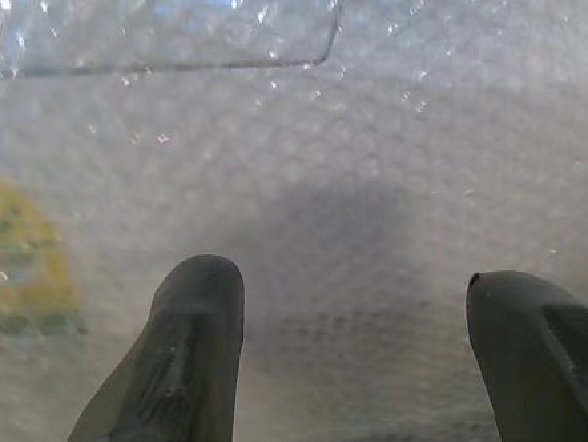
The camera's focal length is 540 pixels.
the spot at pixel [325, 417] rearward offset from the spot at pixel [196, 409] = 0.20 meters.
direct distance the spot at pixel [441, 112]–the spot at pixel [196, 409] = 0.15 meters.
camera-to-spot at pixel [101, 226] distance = 0.18 meters.
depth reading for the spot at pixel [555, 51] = 0.18 meters.
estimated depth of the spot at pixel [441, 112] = 0.18 meters.
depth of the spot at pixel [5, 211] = 0.17 meters.
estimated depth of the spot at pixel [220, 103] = 0.17 meters.
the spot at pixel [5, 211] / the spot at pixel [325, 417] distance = 0.17 meters.
